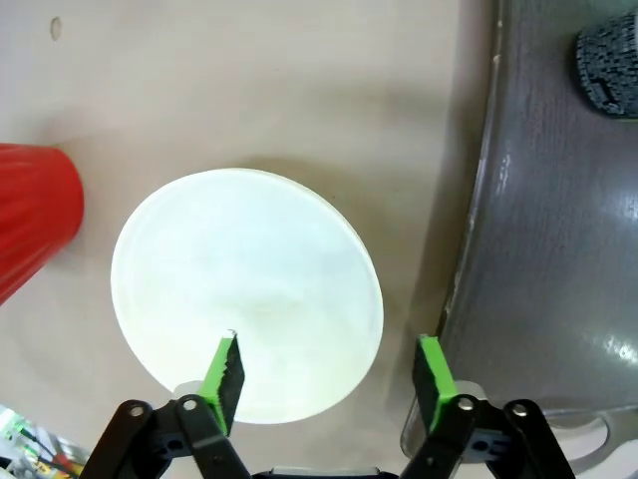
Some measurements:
Which is nearer in depth, pixel [541, 65] or pixel [107, 258]?
Pixel [541, 65]
Please determine how far apart pixel [107, 258] and pixel [541, 65] are. Use meters.
0.254 m
What distance is pixel [465, 264] from the camera at, in meters?
0.166 m
In three-dimensional space, how far apart are pixel [406, 77] and pixel [429, 203], in meters?
0.059 m
I want to know how far pixel [165, 378] is from the camera. Use meters.
0.149 m
How long would a straight line from pixel [390, 194] to pixel [165, 378] be, in meters?
0.135 m
From this vantage point, how far off is pixel [406, 77], in meters?
0.146 m
For this image, determine the depth of pixel [390, 194]. Use meters.
0.164 m
